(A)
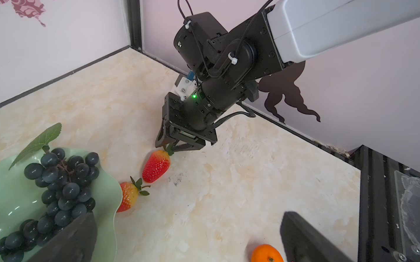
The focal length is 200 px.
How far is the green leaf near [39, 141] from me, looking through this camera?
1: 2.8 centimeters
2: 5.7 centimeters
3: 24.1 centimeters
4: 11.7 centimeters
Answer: 3: 24.1 centimeters
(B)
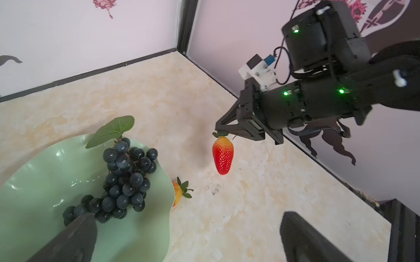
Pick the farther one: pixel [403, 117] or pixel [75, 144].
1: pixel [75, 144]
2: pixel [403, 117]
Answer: 2: pixel [403, 117]
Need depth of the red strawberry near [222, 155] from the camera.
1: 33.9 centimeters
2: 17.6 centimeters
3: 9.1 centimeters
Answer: 1: 33.9 centimeters
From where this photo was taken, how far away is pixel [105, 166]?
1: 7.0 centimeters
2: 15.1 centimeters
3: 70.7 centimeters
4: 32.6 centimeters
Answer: 4: 32.6 centimeters
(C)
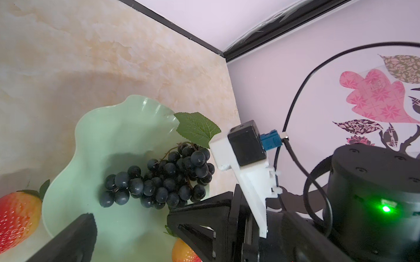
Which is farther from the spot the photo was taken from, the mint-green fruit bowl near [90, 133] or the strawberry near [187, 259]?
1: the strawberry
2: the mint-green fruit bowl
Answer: 1: the strawberry
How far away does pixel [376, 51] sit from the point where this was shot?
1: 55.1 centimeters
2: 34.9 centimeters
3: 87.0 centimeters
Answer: 1: 55.1 centimeters
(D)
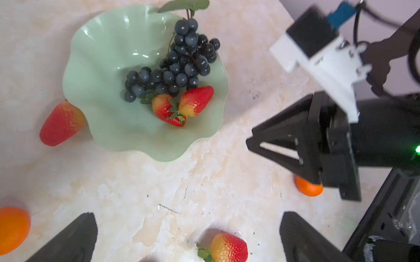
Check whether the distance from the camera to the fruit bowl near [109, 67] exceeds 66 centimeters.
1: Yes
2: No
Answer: 2: No
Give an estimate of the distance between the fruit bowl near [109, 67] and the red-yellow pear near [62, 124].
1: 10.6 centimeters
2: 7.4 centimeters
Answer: 1: 10.6 centimeters
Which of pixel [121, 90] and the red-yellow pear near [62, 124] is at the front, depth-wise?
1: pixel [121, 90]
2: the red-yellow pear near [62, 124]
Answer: 2: the red-yellow pear near [62, 124]
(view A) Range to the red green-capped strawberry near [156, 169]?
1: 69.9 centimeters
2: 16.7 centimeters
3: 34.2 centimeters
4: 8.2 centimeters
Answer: 3: 34.2 centimeters
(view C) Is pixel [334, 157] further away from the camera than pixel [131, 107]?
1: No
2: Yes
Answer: 1: No
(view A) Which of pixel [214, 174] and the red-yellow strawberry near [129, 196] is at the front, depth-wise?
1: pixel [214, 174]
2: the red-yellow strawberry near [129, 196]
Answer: 2: the red-yellow strawberry near [129, 196]
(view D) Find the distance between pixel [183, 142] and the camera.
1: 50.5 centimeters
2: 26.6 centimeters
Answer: 2: 26.6 centimeters
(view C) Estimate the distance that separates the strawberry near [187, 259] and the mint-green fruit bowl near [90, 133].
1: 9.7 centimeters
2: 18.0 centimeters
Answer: 2: 18.0 centimeters
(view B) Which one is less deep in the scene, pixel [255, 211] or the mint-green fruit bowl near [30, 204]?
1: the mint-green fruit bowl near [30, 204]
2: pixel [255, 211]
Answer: 1: the mint-green fruit bowl near [30, 204]
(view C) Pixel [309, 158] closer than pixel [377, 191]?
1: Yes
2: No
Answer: 2: No
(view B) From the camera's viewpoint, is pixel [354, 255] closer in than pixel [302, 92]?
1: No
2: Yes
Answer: 1: No
